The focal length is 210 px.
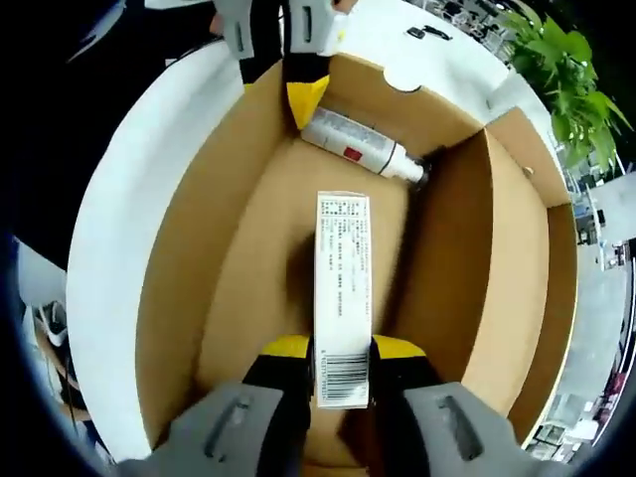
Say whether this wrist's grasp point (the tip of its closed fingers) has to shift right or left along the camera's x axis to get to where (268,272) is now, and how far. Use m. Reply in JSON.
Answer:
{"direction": "left", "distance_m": 0.060}

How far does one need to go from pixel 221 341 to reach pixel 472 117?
271mm

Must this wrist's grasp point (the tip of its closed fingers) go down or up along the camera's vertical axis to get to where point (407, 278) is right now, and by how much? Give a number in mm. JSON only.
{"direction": "up", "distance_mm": 25}

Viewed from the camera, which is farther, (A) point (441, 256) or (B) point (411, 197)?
(B) point (411, 197)

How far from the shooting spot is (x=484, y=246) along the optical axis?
0.331ft

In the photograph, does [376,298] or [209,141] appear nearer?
[209,141]

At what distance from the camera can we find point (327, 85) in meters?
0.134

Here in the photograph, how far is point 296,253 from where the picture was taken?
0.165 meters

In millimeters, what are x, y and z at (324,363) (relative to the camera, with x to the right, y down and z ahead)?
(-3, 59, 91)

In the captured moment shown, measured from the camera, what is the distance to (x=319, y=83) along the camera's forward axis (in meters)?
0.113

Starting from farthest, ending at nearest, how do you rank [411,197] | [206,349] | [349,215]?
[411,197] > [206,349] > [349,215]

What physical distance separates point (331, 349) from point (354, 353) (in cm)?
1.2

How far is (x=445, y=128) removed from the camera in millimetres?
136

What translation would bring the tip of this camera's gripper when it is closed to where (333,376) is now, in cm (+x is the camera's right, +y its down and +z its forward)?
(-1.0, 1.1, -3.8)

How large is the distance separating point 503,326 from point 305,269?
152 mm

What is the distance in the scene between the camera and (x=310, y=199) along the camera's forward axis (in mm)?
174

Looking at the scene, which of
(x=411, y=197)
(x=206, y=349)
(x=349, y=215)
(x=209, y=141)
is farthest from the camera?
(x=411, y=197)

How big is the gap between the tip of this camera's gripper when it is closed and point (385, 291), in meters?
0.058

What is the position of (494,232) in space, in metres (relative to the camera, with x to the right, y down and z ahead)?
(0.097, -0.007, 0.097)

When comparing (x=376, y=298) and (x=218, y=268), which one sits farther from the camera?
(x=376, y=298)

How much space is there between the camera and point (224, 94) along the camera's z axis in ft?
0.578

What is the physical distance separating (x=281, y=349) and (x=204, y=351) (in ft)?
0.339

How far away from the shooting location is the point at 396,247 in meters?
0.181

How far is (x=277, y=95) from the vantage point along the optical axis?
0.116 metres

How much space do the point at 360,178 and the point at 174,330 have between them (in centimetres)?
19.0

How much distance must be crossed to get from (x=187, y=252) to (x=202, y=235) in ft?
0.050

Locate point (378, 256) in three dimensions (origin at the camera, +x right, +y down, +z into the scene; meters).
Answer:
(0.040, 0.012, 0.177)
